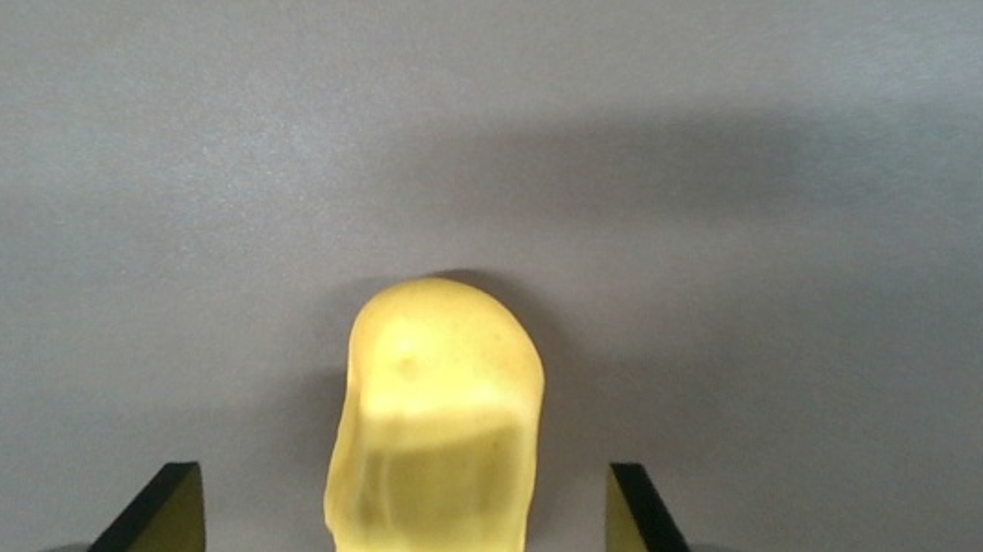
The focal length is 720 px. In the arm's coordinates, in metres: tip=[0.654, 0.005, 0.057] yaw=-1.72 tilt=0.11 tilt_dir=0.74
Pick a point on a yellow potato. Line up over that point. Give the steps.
Yellow potato: at (431, 482)
Spot straight below the gripper: (408, 505)
Gap right in the image ≈ 0.005 m
Gap up in the image ≈ 0.005 m
Image right, in the arm's axes = (cos(yaw), sin(yaw)) = (cos(-1.72), sin(-1.72)) = (-0.149, -0.989)
Image up, in the arm's axes = (-sin(yaw), cos(yaw)) = (0.989, -0.149)
Move = gap right · image right + gap up · image up = 0.005 · (-0.149, -0.989) + 0.005 · (0.989, -0.149) = (0.004, -0.006) m
New position = tip + move = (0.654, 0.005) + (0.004, -0.006) = (0.658, -0.001) m
Length of the move = √(0.004² + (-0.006)²) = 0.007 m
Lined up already (within 0.02 m)? 0.007 < 0.02, so yes
